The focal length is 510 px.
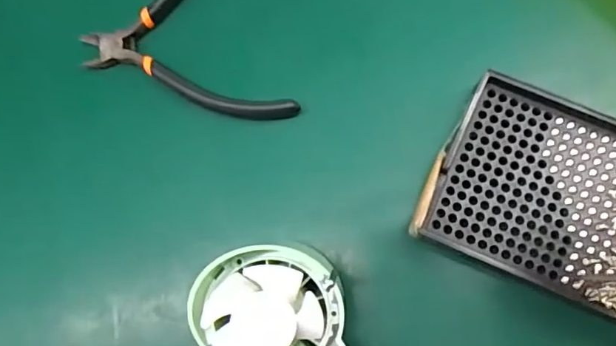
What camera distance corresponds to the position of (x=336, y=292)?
22.5cm

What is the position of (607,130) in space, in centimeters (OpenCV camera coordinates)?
(14.8, -2.1, 23.7)

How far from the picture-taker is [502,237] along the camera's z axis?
0.235 meters

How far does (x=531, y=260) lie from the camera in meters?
0.231

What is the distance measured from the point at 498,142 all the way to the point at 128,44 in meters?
0.203

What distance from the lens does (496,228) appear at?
0.237 meters

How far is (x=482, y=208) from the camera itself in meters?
0.240

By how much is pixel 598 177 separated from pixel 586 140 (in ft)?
0.063

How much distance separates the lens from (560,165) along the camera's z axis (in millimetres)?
238

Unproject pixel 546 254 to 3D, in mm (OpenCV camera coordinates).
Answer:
(115, 40, 231)

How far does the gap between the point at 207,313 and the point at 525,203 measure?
155 millimetres

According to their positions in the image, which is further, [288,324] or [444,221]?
[444,221]

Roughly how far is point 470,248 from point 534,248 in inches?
1.20

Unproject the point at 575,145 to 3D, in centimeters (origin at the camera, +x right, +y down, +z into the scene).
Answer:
(13.3, -1.4, 23.9)

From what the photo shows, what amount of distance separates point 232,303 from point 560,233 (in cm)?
15.6

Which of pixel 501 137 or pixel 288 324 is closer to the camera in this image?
pixel 288 324

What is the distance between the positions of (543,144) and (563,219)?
3.8 cm

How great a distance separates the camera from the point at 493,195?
0.240m

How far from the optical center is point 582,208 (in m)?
0.232

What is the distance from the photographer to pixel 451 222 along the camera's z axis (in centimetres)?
24.1
